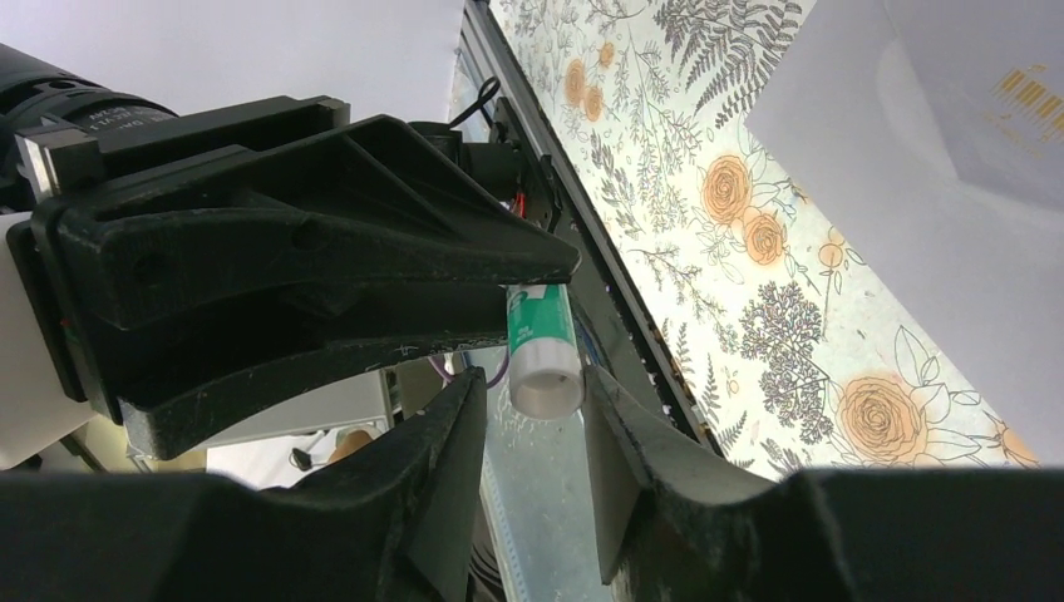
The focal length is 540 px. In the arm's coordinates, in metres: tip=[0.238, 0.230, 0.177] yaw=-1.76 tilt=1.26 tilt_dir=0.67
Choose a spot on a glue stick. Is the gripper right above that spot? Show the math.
Glue stick: pixel (545, 358)
Spot straight below the gripper: (937, 316)
Gap right in the image ≈ 0.009 m, ignoring height (the point only appears left of the landing spot because of the viewpoint)
Gap up in the image ≈ 0.007 m, ignoring height (the point only appears below the landing spot because of the viewpoint)
Image right, in the arm's axes = (cos(yaw), sin(yaw)) = (cos(-1.76), sin(-1.76)) = (-0.188, -0.982)
Image up, in the arm's axes = (-sin(yaw), cos(yaw)) = (0.982, -0.188)
Move = gap right × image right + gap up × image up = 0.009 × (-0.188, -0.982) + 0.007 × (0.982, -0.188) = (0.005, -0.010) m
Target = tip + move = (0.238, 0.230) + (0.005, -0.010) = (0.243, 0.220) m
Length of the move = √(0.005² + (-0.010)²) = 0.011 m
Lined up (within 0.02 m)? 0.011 < 0.02, so yes
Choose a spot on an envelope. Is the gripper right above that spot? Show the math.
Envelope: pixel (906, 118)
Spot straight below the gripper: (937, 316)
Gap right in the image ≈ -0.022 m
Gap up in the image ≈ 0.077 m
Image right, in the arm's axes = (cos(yaw), sin(yaw)) = (cos(-1.76), sin(-1.76)) = (-0.188, -0.982)
Image up, in the arm's axes = (-sin(yaw), cos(yaw)) = (0.982, -0.188)
Move = gap right × image right + gap up × image up = -0.022 × (-0.188, -0.982) + 0.077 × (0.982, -0.188) = (0.080, 0.007) m
Target = tip + move = (0.238, 0.230) + (0.080, 0.007) = (0.318, 0.237) m
Length of the move = √(0.080² + 0.007²) = 0.080 m
Lined up (within 0.02 m)? 0.080 ≥ 0.02, so no
